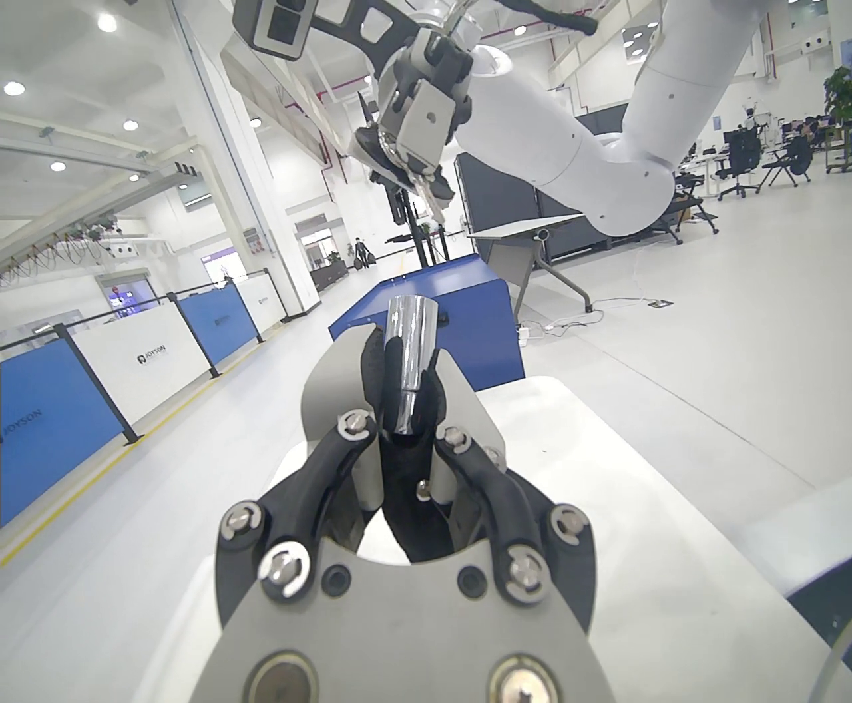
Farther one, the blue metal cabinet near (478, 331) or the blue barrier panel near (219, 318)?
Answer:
blue barrier panel
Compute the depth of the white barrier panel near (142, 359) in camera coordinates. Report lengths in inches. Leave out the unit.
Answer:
125.8
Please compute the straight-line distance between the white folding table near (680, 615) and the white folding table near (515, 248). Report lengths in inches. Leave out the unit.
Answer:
102.4
